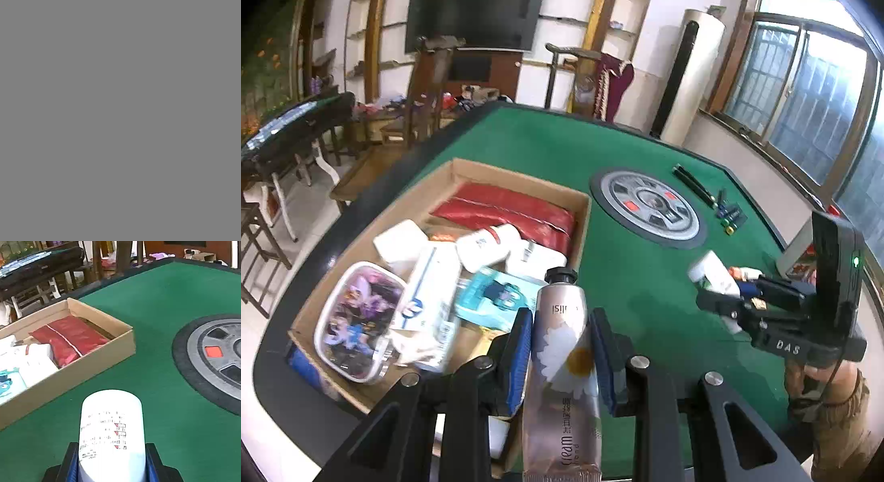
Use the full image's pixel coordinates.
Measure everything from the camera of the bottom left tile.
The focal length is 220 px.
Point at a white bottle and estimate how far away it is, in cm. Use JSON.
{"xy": [110, 427], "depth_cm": 10.2}
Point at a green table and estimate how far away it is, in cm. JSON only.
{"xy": [184, 449], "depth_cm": 17.7}
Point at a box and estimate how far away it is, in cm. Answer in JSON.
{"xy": [41, 395], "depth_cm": 23.1}
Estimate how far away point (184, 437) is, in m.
0.185
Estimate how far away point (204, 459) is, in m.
0.165
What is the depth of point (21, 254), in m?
2.585
